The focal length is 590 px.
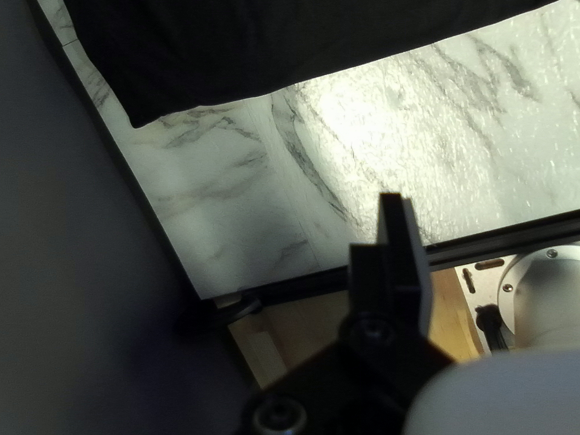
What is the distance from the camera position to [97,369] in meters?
0.581

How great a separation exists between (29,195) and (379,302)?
521 mm

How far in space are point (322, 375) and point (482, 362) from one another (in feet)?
0.107

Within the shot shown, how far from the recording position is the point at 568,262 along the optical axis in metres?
0.519

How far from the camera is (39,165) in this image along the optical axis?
0.582 meters

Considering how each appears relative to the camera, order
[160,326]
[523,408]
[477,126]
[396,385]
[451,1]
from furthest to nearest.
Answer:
[160,326], [477,126], [451,1], [396,385], [523,408]

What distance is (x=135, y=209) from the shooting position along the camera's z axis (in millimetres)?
670

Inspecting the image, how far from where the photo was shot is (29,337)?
527mm

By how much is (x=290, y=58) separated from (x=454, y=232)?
0.226 m

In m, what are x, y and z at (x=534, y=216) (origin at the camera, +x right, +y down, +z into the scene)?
(0.227, -0.001, 0.536)

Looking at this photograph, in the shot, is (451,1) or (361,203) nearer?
(451,1)

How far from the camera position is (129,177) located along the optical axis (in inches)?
25.80

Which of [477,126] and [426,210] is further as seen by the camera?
[426,210]

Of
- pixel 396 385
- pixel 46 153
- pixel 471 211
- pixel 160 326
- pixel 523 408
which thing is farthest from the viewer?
pixel 160 326

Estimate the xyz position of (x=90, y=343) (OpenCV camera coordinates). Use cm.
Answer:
(-19.1, 12.1, 58.1)

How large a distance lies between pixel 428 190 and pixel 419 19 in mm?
158

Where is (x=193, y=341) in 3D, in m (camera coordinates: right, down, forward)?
(-0.113, 0.147, 0.707)

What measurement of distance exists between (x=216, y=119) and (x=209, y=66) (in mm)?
54

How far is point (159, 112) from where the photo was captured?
59.0cm

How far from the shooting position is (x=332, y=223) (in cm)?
60.3

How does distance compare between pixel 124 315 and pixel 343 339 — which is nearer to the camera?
pixel 343 339

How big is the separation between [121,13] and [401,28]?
261 mm

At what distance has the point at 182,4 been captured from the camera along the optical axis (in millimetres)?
542
